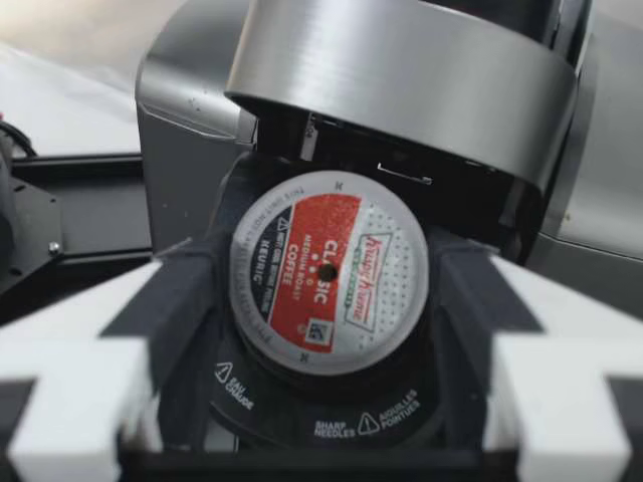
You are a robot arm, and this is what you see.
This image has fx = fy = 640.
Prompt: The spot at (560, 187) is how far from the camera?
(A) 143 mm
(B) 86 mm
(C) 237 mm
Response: C

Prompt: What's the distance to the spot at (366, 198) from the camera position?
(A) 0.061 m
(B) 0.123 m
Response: B

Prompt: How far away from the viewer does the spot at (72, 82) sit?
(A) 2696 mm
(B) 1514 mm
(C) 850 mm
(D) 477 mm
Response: C

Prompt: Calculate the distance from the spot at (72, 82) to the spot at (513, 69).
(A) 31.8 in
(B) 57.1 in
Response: A

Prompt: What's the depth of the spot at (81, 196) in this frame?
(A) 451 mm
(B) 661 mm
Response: B

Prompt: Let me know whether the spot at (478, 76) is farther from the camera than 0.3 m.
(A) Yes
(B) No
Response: B

